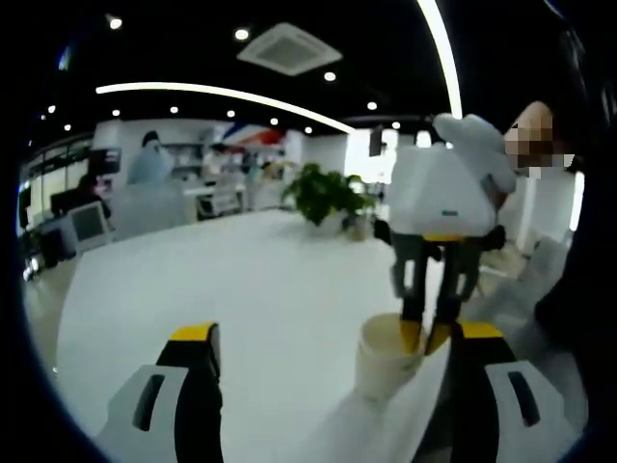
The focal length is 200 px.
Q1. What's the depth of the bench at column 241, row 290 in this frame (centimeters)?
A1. 43.6 centimeters

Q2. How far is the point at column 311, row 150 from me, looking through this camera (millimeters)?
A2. 6215 millimeters

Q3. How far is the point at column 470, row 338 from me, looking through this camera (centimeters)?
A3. 7.2 centimeters

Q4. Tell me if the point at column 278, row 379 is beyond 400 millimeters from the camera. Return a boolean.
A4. false

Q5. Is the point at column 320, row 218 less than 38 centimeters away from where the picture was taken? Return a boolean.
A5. false

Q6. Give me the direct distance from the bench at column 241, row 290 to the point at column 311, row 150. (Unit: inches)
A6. 255.4 inches

